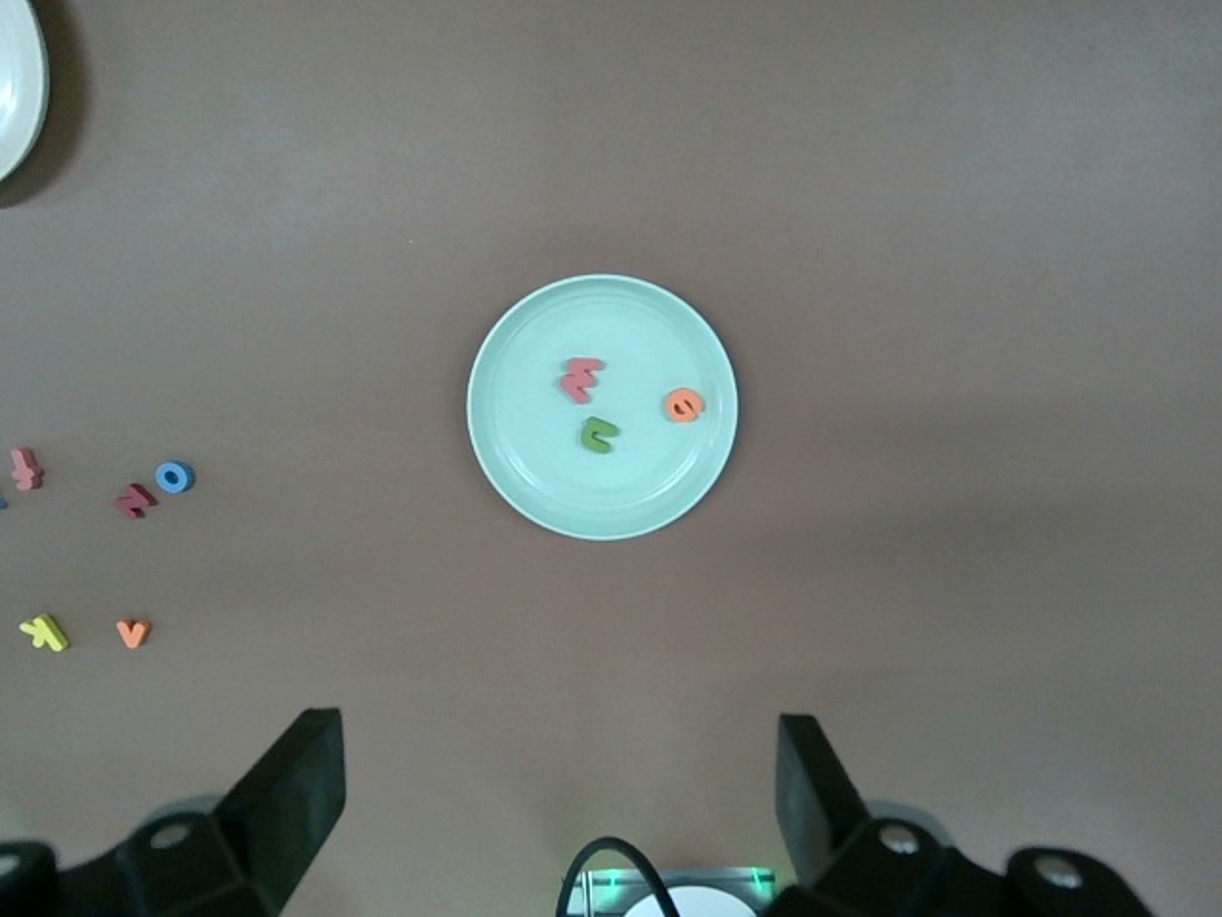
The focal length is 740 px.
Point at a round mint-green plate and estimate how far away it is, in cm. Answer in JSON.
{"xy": [655, 348], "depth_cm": 55.0}
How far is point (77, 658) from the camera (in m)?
0.635
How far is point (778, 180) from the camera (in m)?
0.524
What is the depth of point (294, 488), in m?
0.591
